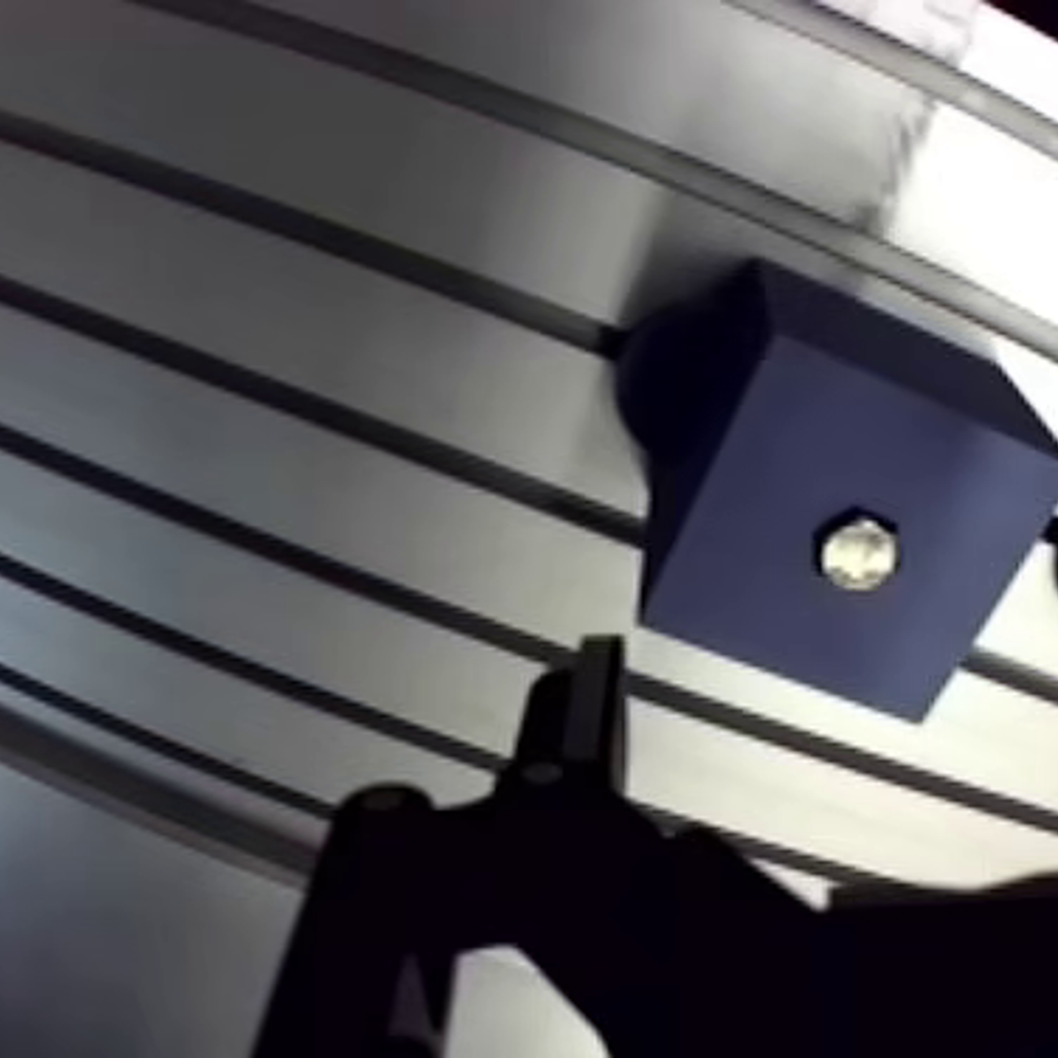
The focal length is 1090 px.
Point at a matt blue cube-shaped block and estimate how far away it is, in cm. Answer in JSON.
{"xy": [814, 417], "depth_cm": 22.0}
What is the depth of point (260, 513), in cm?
31.0
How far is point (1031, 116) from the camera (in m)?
0.26
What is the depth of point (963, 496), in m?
0.23
